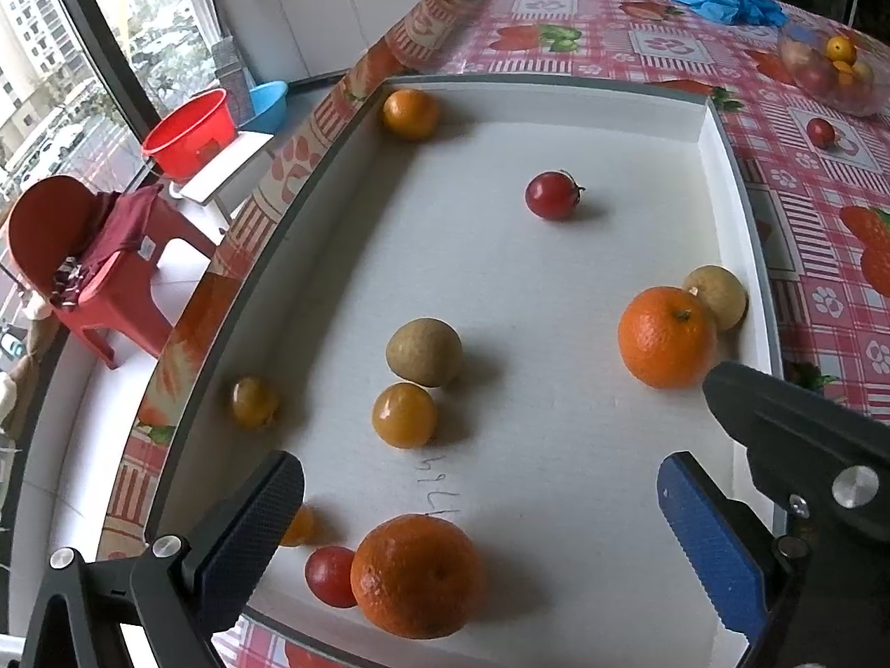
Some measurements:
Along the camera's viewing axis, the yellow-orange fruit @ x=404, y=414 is 14.3 cm out.
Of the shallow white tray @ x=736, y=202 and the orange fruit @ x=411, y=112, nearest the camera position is the shallow white tray.
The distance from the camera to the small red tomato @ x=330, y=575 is 11.6 cm.
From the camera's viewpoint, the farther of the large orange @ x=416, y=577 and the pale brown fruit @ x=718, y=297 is the pale brown fruit.
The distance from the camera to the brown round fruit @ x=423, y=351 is 15.2 cm.
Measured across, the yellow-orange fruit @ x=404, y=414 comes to 2.3 cm.
